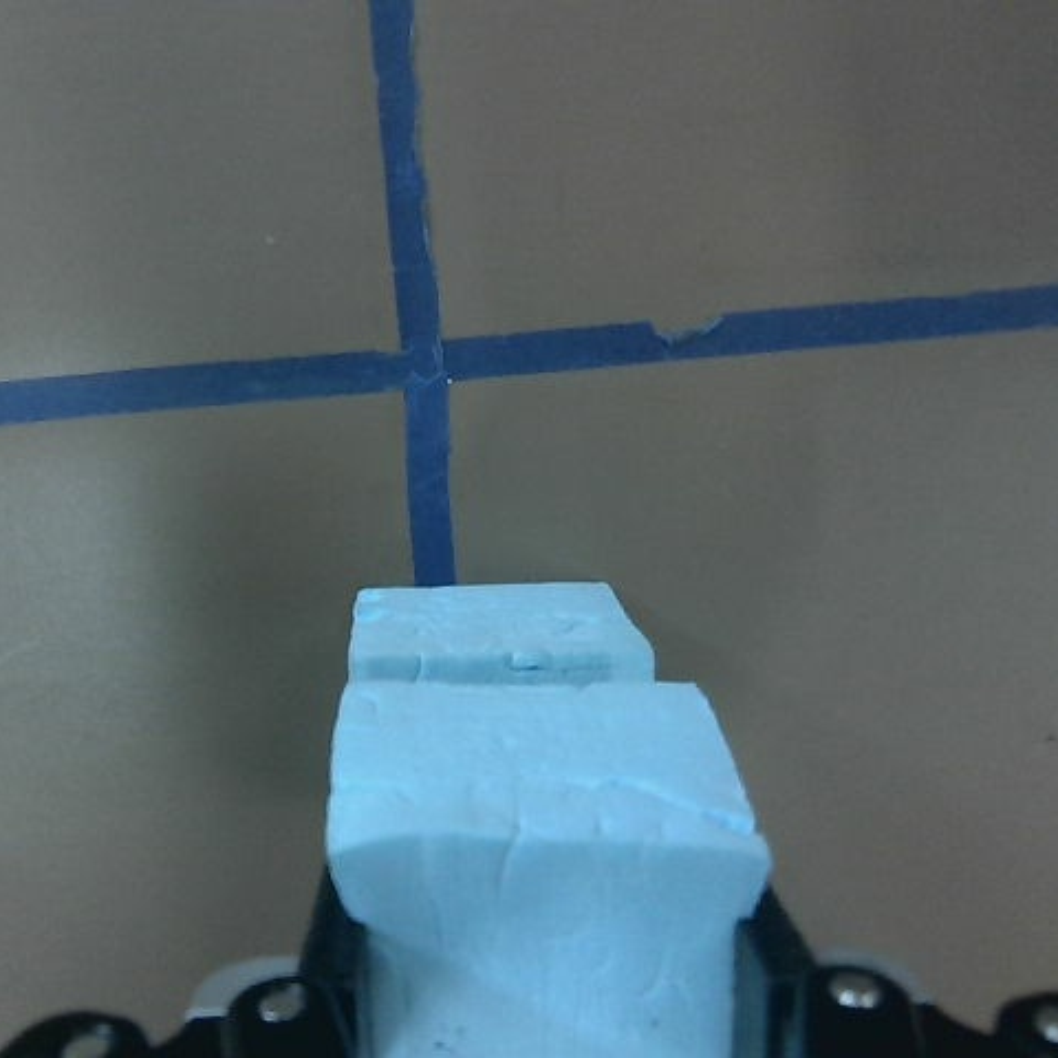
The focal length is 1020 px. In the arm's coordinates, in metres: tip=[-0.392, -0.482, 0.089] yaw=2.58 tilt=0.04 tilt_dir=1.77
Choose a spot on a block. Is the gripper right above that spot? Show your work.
Block: at (466, 633)
Going straight down, the gripper lands at: (534, 899)
Offset right in the image ≈ -0.009 m
Offset up in the image ≈ 0.030 m
Image right, in the arm's axes = (cos(yaw), sin(yaw)) = (cos(2.58), sin(2.58)) = (-0.846, 0.533)
Image up, in the arm's axes = (-sin(yaw), cos(yaw)) = (-0.533, -0.846)
Move = offset right · image right + offset up · image up = -0.009 · (-0.846, 0.533) + 0.030 · (-0.533, -0.846) = (-0.008, -0.030) m
Target = tip + move = (-0.392, -0.482) + (-0.008, -0.030) = (-0.400, -0.512) m
Distance to move = √((-0.008)² + (-0.030)²) = 0.031 m
Lined up (within 0.02 m)? 0.031 ≥ 0.02, so no
